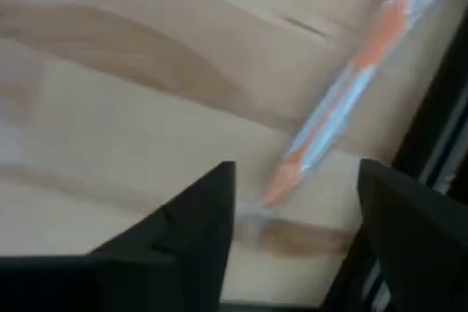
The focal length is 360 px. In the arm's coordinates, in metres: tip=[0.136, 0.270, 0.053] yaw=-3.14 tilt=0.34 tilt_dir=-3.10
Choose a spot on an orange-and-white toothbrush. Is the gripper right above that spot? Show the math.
Orange-and-white toothbrush: pixel (362, 87)
Where the gripper would land: (246, 111)
Offset right in the image ≈ 0.062 m
Offset up in the image ≈ 0.006 m
Image right, in the arm's axes = (cos(yaw), sin(yaw)) = (cos(-3.14), sin(-3.14)) = (-1.000, -0.002)
Image up, in the arm's axes = (-sin(yaw), cos(yaw)) = (0.002, -1.000)
Move = offset right × image right + offset up × image up = 0.062 × (-1.000, -0.002) + 0.006 × (0.002, -1.000) = (-0.062, -0.006) m
Target = tip + move = (0.136, 0.270) + (-0.062, -0.006) = (0.074, 0.264) m
Distance to move = √((-0.062)² + (-0.006)²) = 0.062 m
Lined up (within 0.02 m)? 0.062 ≥ 0.02, so no
